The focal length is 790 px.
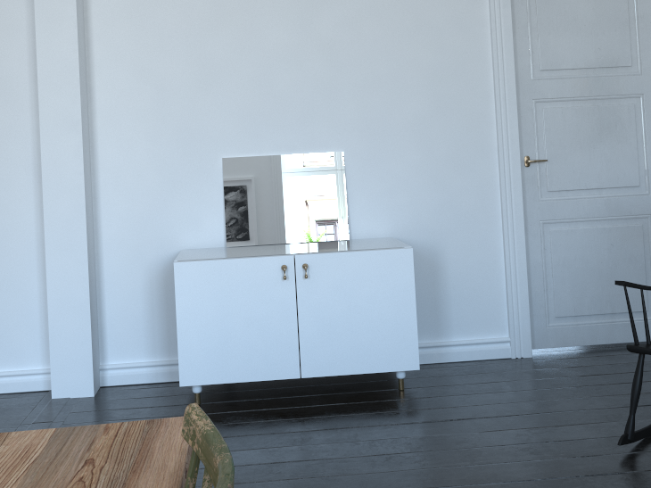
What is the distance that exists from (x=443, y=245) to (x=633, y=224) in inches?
46.0

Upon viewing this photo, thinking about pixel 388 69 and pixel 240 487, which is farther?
pixel 388 69

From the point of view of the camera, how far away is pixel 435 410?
3.83m

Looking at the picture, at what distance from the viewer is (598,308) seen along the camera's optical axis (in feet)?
15.8

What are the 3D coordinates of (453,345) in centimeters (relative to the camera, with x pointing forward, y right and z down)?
(466, 73, 57)

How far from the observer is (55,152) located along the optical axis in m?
4.14

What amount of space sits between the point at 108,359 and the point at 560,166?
9.33 ft

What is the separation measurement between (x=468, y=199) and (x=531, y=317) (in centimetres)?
80

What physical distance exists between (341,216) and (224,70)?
3.50 ft

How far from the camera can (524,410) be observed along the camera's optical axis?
3.79m

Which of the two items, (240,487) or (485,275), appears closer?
(240,487)

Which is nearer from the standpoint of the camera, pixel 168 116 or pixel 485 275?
pixel 168 116

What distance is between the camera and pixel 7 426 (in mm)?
3863

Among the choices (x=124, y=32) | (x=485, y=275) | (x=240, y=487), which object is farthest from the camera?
(x=485, y=275)

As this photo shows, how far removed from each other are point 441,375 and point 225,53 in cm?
215

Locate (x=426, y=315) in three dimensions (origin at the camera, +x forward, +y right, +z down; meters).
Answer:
(4.65, 0.58, 0.40)

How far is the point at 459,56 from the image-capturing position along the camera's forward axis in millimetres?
4512

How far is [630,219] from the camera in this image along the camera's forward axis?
188 inches

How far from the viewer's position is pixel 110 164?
4367mm

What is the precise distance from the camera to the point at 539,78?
15.2 feet

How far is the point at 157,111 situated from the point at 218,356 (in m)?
1.42

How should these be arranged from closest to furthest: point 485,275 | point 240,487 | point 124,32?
point 240,487, point 124,32, point 485,275

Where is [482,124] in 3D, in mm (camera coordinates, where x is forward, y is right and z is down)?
(4568, 917, -697)
